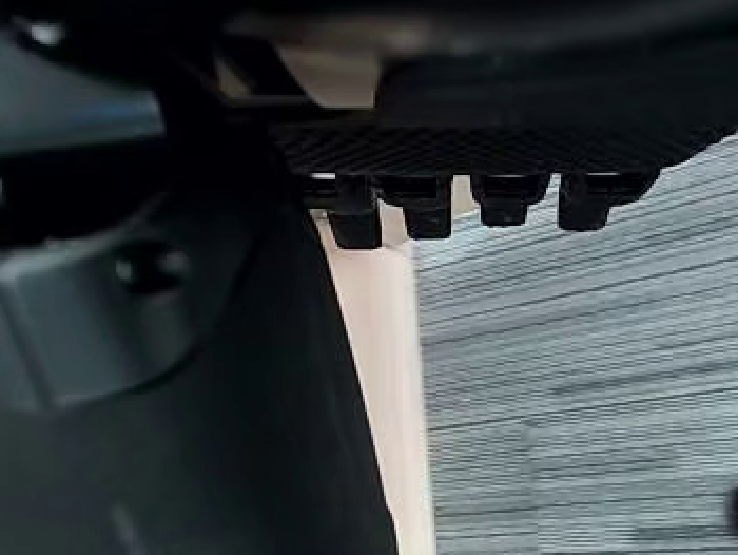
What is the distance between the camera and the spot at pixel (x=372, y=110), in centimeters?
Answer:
6.2 centimeters or so.
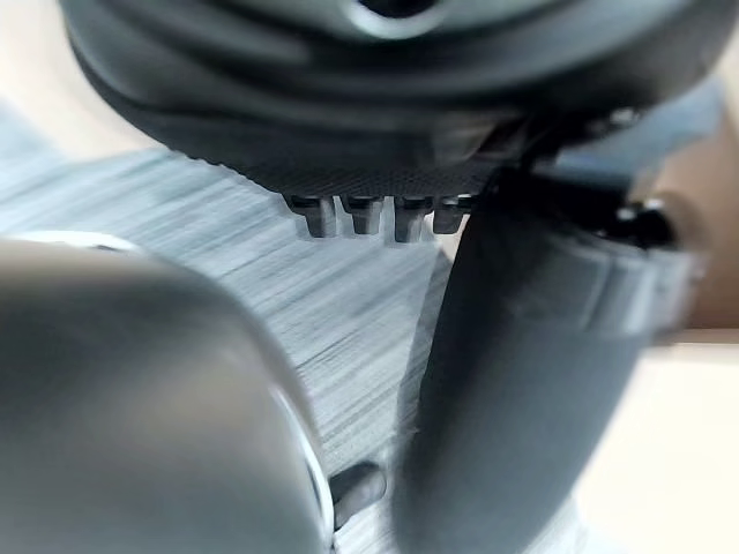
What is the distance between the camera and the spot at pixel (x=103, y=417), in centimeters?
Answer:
10.1 centimeters or so.
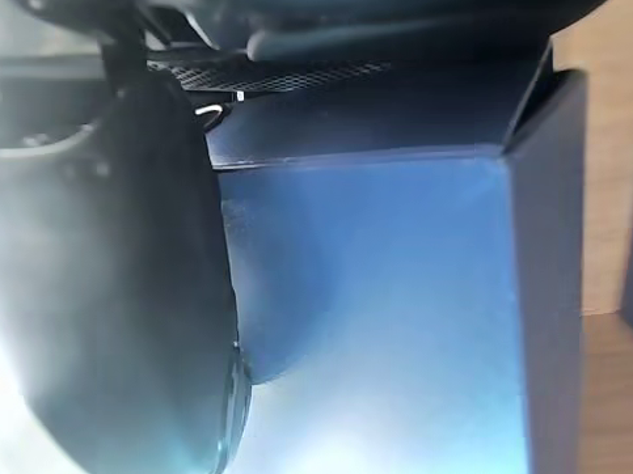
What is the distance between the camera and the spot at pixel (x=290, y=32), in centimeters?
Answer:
6.9 centimeters or so.
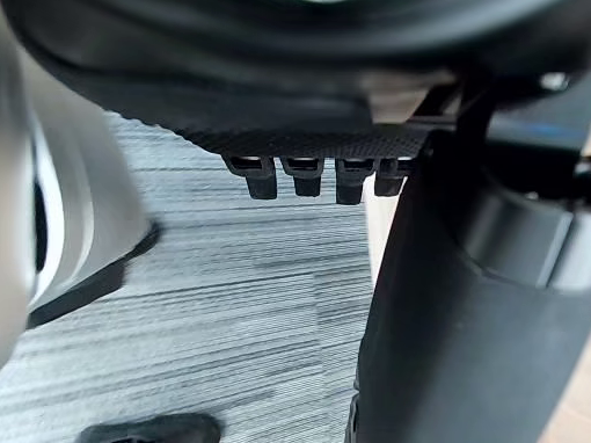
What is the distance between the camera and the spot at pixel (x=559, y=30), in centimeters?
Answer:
3.8 centimeters or so.
